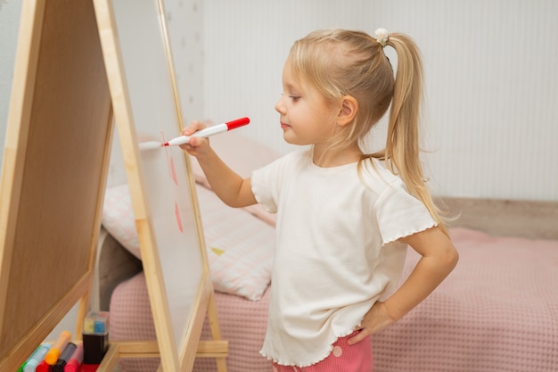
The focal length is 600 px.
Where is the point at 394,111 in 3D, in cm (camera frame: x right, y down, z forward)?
(21, -13, 107)

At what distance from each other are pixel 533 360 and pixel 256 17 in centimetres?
185

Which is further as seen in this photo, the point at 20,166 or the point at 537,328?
the point at 537,328

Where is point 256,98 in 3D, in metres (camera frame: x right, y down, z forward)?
(-0.10, -0.39, 2.70)

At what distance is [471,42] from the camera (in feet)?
8.16

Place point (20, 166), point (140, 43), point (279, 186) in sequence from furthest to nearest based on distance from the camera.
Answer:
1. point (279, 186)
2. point (140, 43)
3. point (20, 166)

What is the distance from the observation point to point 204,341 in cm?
134

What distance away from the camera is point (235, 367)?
1482 mm

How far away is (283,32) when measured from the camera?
2.65 meters

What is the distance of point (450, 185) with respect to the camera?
258 centimetres

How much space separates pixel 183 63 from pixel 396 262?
1.62 meters

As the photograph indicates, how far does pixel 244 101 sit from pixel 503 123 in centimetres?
112

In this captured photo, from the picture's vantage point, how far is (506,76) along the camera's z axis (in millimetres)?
2477

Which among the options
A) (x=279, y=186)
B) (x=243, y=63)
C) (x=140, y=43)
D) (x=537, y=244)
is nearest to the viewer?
(x=140, y=43)

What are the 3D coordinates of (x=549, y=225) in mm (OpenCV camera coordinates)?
(1099, 159, 2436)

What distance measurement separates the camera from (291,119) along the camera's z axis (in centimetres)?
105

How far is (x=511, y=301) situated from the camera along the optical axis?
1517mm

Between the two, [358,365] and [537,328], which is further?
[537,328]

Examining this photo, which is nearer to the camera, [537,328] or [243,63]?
[537,328]

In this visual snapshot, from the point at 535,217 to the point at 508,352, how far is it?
1170 mm

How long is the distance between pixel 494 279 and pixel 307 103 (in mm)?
1016

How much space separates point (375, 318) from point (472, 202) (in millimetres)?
1563

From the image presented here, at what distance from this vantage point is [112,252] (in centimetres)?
159
